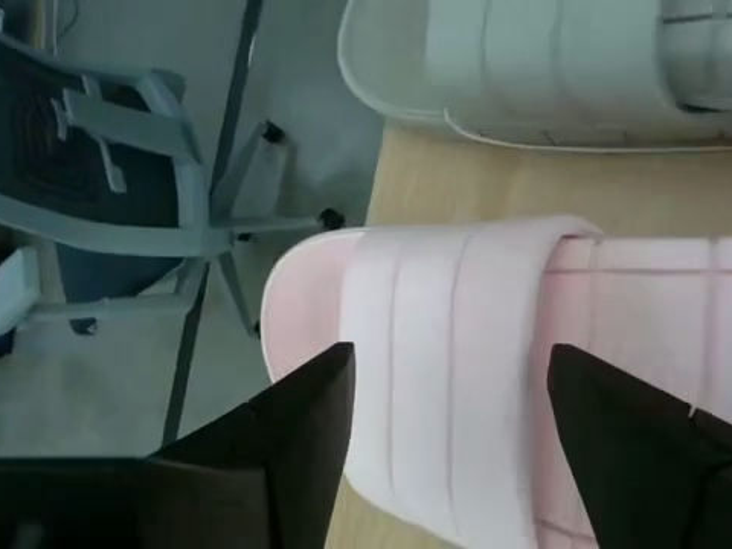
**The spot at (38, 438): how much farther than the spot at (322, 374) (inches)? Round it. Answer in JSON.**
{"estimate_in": 79}

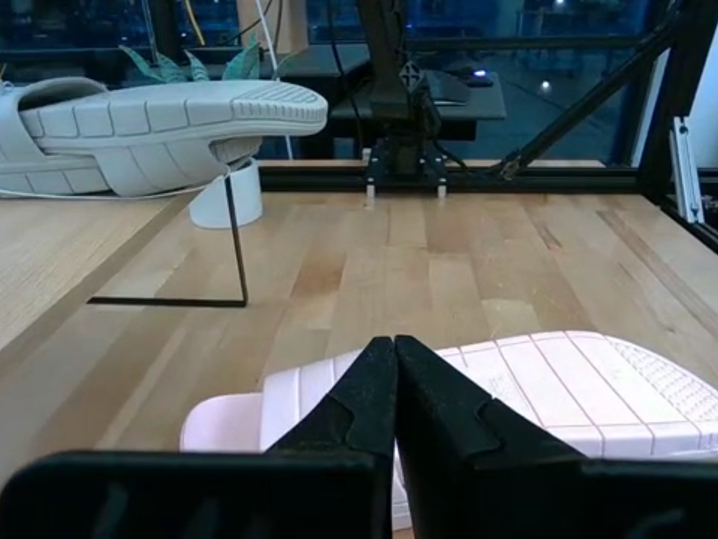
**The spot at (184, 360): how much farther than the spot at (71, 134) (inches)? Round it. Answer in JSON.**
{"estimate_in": 4}

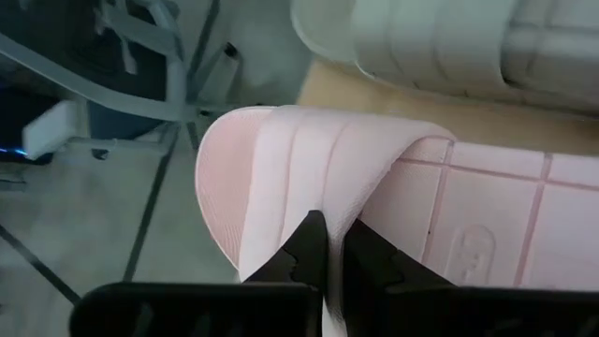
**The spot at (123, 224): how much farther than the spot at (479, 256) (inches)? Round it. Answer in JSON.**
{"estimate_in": 63}

